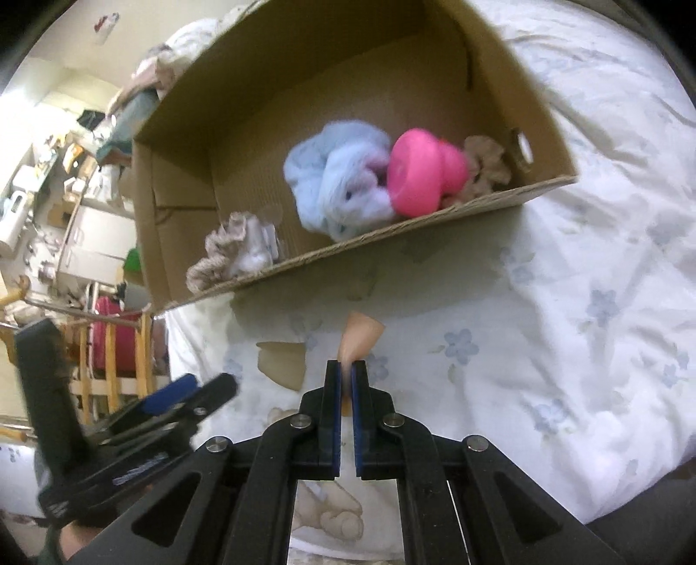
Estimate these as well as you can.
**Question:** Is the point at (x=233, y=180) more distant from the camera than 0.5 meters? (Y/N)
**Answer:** N.

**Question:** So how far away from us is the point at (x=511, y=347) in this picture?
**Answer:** 0.136 meters, roughly.

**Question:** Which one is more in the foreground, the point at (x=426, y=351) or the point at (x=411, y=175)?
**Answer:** That's the point at (x=411, y=175).

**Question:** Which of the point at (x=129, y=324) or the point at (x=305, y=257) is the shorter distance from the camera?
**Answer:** The point at (x=305, y=257), by the look of it.

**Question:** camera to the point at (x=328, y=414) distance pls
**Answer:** Looks like 0.083 meters.

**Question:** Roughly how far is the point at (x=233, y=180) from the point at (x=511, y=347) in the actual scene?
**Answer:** Approximately 0.291 meters.

